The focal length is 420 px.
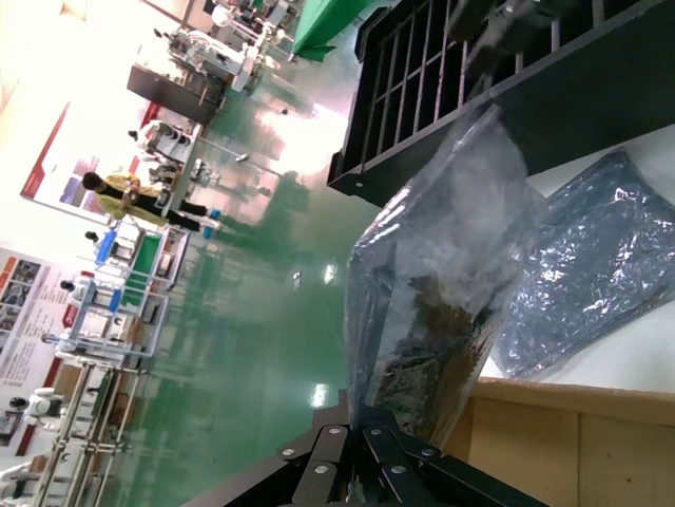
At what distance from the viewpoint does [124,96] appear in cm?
678.4

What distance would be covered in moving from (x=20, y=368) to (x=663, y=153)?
7.45 metres

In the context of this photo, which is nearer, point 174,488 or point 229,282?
point 174,488

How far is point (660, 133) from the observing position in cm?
40.6

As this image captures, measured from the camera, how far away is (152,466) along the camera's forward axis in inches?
167.91

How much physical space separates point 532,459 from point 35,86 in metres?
8.03

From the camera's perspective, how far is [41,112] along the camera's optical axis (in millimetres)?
6304

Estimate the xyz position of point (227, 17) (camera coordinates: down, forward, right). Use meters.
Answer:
(-3.408, 5.982, -1.566)

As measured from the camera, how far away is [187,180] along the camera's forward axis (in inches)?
176.49

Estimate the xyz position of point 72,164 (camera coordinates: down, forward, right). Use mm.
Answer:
(-1375, 6466, -4141)

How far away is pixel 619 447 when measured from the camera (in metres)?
0.35

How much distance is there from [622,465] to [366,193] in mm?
439

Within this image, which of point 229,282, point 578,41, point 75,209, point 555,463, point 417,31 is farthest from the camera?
point 75,209

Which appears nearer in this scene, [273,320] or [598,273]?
[598,273]

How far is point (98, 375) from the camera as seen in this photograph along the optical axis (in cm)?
561.3

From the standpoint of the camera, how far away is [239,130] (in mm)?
5836

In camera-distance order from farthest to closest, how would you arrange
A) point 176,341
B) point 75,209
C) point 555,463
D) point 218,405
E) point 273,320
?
point 75,209
point 176,341
point 218,405
point 273,320
point 555,463

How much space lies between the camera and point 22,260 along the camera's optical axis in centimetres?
601.0

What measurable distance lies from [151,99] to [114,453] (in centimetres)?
531.5

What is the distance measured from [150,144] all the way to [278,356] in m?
3.08

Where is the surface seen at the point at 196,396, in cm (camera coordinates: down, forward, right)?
(134.3, 382.0, -128.0)

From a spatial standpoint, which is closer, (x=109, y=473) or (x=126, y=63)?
(x=109, y=473)

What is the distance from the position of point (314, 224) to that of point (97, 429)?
4629mm
